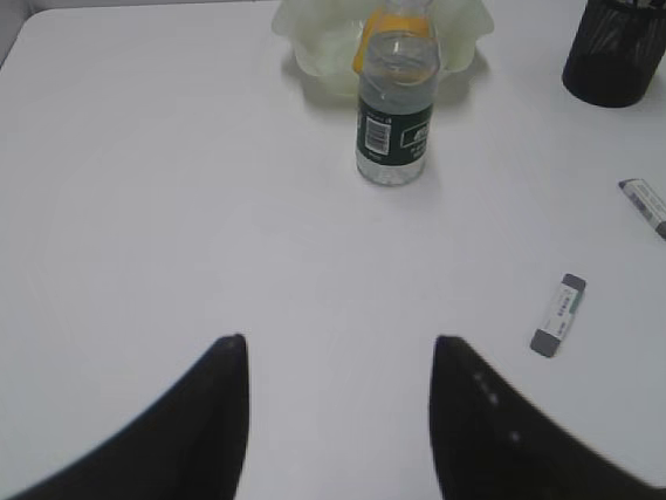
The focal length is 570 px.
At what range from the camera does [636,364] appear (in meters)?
0.38

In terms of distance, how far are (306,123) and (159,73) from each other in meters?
0.17

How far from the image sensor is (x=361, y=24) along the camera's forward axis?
0.62 meters

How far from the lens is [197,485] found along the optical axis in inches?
3.27

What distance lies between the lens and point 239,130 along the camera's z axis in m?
0.52

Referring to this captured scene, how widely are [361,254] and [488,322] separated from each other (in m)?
0.10

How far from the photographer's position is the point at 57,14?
0.65 meters

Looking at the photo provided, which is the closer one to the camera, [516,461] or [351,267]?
[516,461]

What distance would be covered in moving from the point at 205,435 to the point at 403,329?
31.5cm

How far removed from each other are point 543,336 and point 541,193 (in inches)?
5.54

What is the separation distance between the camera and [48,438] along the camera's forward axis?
13.71 inches

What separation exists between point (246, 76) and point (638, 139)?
0.37 metres

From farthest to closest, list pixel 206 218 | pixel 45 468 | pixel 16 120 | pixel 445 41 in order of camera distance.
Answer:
pixel 445 41, pixel 16 120, pixel 206 218, pixel 45 468

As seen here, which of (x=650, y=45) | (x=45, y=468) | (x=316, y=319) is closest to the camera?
(x=45, y=468)

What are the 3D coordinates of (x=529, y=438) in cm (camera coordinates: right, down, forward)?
(2.7, 2.6, 8.2)

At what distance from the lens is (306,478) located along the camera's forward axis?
33.5 cm

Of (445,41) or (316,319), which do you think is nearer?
(316,319)

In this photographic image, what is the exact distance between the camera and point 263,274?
422mm

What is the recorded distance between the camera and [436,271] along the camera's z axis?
42.4cm

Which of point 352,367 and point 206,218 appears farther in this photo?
point 206,218

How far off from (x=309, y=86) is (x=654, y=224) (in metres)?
0.33

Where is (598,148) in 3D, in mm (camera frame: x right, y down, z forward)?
(232, -89, 507)

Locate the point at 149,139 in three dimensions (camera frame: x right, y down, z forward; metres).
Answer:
(-0.165, -0.099, 0.514)
